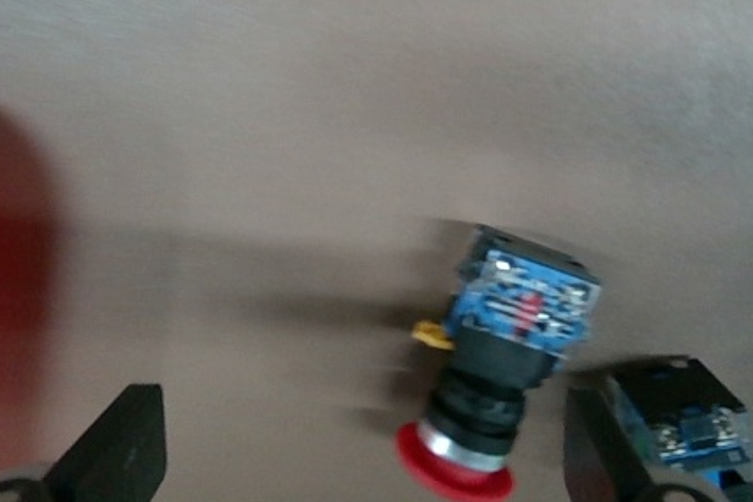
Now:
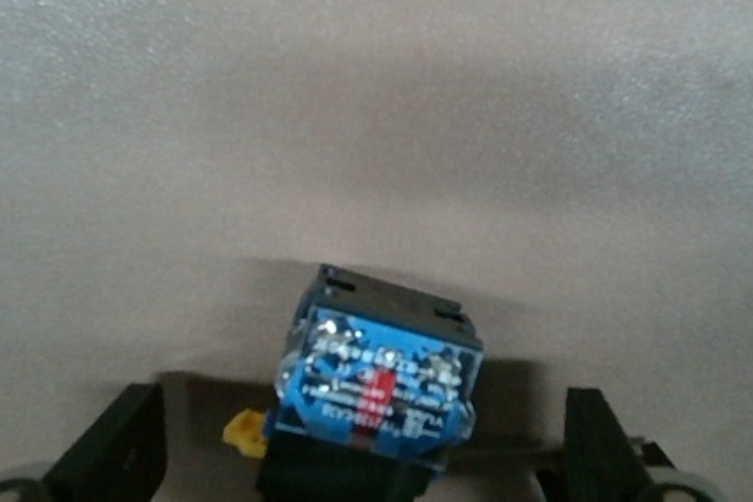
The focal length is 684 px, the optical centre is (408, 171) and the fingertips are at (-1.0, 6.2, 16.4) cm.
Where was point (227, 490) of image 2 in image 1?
[405, 378]
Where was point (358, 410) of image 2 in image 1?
[518, 318]
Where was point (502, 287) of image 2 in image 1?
[600, 246]
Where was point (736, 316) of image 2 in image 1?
out of view
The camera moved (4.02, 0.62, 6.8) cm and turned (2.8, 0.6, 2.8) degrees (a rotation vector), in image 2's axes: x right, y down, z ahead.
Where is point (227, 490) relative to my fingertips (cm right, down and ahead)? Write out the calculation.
In image 1: (405, 378)
Lens distortion: small
Without the rotation = (405, 378) rotated by (-2.8, -0.6, -2.8) degrees = (409, 415)
Parallax in x = 409 - 227 = 182 px
Pixels from centre = 409 - 408 = 1 px
Depth = (focal length · move right - pixels from centre · move ahead) / parallax = (684 · 4.02 - 1 · 6.8) / 182 = (2749.68 - 6.8) / 182 = 2742.88 / 182 = 15.1 cm
Right of the camera = (x - centre x) · depth / focal length = (227 - 408) · 15.1 / 684 = -4.0 cm
Down from the camera = (y - centre y) · depth / focal length = (490 - 171) · 15.1 / 684 = 7.0 cm
From the fingertips = (right, down, depth) - fingertips = (-4.0, 7.0, 15.1) - (-1.0, 6.2, 16.4) = (-3.0, 0.8, -1.3) cm
Between the fingers? maybe
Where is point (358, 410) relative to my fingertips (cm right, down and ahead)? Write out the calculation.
In image 1: (518, 318)
Lens distortion: small
Without the rotation = (518, 318) rotated by (-2.8, -0.6, -2.8) degrees = (520, 348)
Parallax in x = 520 - 358 = 162 px
Pixels from centre = 520 - 408 = 112 px
Depth = (focal length · move right - pixels from centre · move ahead) / parallax = (684 · 4.02 - 112 · 6.8) / 162 = (2749.68 - 761.6) / 162 = 1988.08 / 162 = 12.3 cm
Right of the camera = (x - centre x) · depth / focal length = (358 - 408) · 12.3 / 684 = -0.9 cm
Down from the camera = (y - centre y) · depth / focal length = (410 - 171) · 12.3 / 684 = 4.3 cm
From the fingertips = (right, down, depth) - fingertips = (-0.9, 4.3, 12.3) - (-1.0, 6.2, 16.4) = (0.1, -1.9, -4.1) cm
Between the fingers? no
